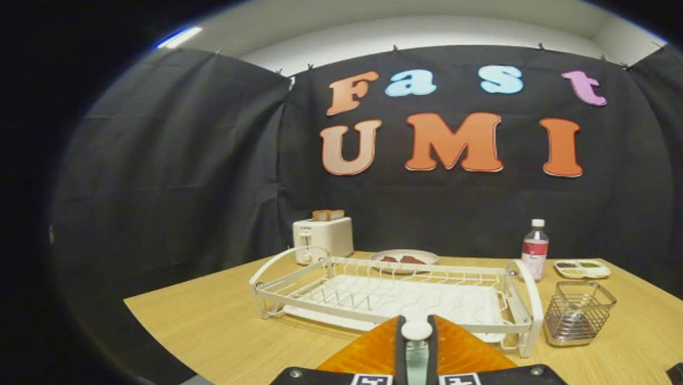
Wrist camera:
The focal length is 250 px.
Input: How much more distant than the spot at pixel <391, 134> is the spot at pixel <312, 161>? (in mm)
Output: 195 mm
Input: Depth reading at the spot at pixel <270, 349>? (in mm)
Output: 277 mm
Input: Please report the distance between the lens and the spot at pixel <305, 319>. (in mm)
Output: 382 mm
Input: Find the depth of the spot at pixel <407, 183>. (in mm)
Output: 895 mm
Input: Using depth, how far is the spot at pixel <515, 156> from the spot at pixel <349, 377>? (in mm)
Output: 876 mm
Input: The spot at pixel <515, 156> closer than the spot at pixel <349, 377>? (Y/N)
Output: N
